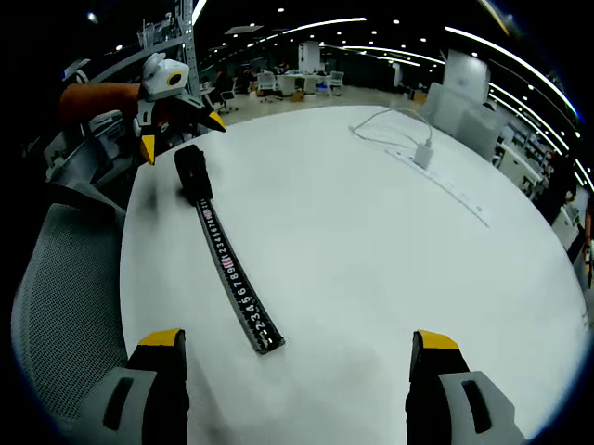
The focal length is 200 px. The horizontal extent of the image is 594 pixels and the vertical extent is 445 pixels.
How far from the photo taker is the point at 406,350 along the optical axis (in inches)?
5.57

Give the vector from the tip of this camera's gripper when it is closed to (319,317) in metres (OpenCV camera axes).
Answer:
(0.015, 0.014, 0.045)

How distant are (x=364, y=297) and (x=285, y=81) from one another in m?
4.349

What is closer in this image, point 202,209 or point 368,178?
point 202,209

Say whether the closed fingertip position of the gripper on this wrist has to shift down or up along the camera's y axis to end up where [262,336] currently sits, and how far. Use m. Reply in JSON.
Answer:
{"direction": "down", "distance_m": 0.022}

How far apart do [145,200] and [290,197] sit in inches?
11.46

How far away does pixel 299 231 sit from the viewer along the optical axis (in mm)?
239

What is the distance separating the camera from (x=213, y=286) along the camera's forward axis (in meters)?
0.189

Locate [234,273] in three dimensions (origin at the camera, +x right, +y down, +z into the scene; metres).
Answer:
(-0.065, 0.039, 0.188)

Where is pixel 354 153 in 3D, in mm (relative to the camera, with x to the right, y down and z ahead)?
(118, -177, 387)

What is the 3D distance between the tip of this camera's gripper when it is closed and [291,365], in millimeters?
52

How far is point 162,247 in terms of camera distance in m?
0.222

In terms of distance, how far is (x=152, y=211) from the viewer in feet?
0.895

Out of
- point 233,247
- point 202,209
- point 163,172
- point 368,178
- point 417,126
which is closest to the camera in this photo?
point 233,247

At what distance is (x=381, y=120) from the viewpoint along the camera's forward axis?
2.040 feet

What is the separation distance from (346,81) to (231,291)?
5.794 metres

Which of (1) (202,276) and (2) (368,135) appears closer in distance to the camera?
(1) (202,276)

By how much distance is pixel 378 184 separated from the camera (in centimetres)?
31.0

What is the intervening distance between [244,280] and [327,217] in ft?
0.438

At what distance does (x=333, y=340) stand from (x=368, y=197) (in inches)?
8.38

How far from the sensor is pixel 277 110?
9.148ft

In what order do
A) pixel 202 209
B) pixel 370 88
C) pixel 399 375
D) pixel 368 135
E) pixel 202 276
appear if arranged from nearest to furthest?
1. pixel 399 375
2. pixel 202 276
3. pixel 202 209
4. pixel 368 135
5. pixel 370 88

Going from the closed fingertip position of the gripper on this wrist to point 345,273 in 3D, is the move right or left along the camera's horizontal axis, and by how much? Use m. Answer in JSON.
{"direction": "right", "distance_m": 0.045}

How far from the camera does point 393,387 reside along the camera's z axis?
0.392ft

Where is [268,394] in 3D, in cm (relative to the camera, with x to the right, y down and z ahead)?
(-2.5, 13.2, 12.2)

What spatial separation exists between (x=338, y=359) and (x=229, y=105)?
444.0cm

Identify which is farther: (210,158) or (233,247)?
(210,158)
